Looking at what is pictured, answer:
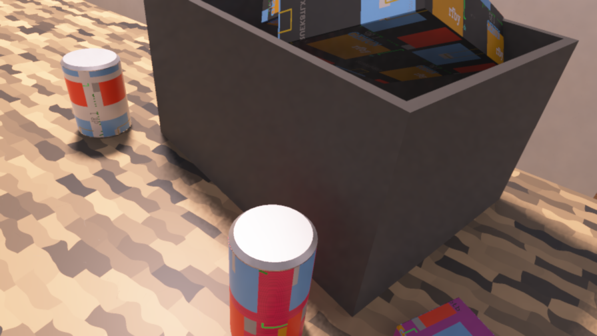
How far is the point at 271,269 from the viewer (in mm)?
272

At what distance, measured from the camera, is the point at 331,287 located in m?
0.393

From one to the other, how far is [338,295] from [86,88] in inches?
16.54

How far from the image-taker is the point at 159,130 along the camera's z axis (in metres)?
0.618

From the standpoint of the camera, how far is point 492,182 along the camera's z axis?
48.0 cm

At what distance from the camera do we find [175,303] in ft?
1.242

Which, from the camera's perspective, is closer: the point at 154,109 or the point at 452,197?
the point at 452,197

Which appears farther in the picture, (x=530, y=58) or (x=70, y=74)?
(x=70, y=74)

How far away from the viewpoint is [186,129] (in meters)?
0.533

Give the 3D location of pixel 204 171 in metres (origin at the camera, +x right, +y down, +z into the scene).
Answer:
(-0.124, 0.004, 0.534)

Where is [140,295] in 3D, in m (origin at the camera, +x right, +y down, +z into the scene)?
(-0.150, 0.121, 0.382)

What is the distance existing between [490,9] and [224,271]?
15.46 inches

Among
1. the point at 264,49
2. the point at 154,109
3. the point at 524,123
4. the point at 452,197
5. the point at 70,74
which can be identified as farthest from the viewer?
the point at 154,109

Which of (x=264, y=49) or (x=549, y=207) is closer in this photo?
(x=264, y=49)

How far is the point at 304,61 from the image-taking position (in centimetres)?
31.3

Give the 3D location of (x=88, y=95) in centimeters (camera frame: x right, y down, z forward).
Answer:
(-28.2, -9.8, 54.0)

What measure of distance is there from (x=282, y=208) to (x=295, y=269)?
5.6cm

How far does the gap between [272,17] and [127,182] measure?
0.940 feet

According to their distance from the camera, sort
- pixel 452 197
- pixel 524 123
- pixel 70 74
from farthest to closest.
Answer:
pixel 70 74 → pixel 524 123 → pixel 452 197

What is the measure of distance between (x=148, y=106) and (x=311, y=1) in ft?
1.317

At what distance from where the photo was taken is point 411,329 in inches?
13.66

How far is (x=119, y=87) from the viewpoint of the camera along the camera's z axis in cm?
56.4

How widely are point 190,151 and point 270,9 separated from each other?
22.0 centimetres
